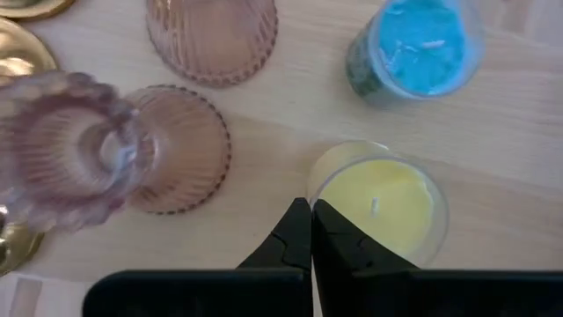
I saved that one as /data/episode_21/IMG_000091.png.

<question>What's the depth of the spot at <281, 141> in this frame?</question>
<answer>21.3 cm</answer>
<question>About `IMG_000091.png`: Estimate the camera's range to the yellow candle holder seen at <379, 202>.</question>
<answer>19.8 cm</answer>
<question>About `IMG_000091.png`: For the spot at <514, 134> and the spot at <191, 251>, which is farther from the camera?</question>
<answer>the spot at <514, 134></answer>
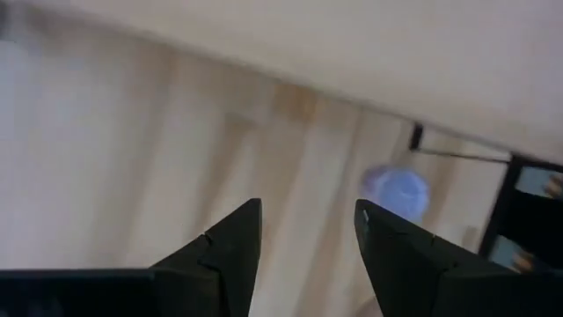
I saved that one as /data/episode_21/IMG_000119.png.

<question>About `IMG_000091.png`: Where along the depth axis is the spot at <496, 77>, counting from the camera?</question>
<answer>24.6 cm</answer>
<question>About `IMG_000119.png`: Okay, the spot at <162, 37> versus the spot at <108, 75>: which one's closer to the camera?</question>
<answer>the spot at <162, 37></answer>
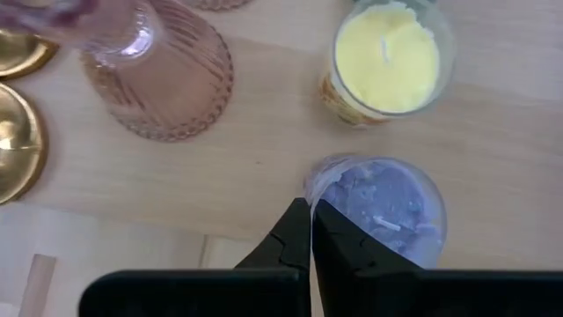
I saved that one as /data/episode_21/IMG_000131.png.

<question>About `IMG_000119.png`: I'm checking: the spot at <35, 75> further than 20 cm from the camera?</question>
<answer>yes</answer>
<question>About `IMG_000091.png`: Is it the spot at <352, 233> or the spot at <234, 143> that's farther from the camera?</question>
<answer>the spot at <234, 143></answer>
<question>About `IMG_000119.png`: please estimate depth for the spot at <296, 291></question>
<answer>32.1 cm</answer>
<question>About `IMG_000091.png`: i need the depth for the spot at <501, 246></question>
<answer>23.7 cm</answer>
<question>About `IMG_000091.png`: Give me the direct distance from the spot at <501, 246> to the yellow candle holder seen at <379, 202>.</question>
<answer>13.0 cm</answer>
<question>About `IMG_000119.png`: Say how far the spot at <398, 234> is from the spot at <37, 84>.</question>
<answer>33.1 cm</answer>
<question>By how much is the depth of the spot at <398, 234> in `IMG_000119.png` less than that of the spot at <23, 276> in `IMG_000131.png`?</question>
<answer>22.6 cm</answer>
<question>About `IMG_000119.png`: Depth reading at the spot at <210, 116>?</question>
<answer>29.7 cm</answer>
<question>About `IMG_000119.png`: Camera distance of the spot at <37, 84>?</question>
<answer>26.1 cm</answer>
